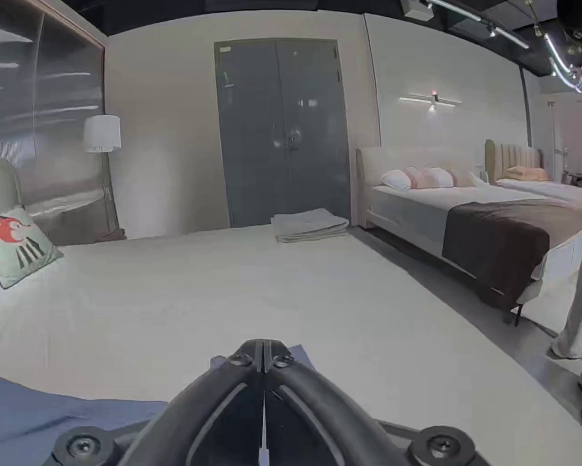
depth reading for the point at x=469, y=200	1.65 m
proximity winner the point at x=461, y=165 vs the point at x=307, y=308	the point at x=307, y=308
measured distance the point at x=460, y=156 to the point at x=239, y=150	2.92 m
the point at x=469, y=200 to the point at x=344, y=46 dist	2.31 m
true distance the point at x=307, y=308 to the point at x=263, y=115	2.57 m
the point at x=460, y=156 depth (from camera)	2.94 m
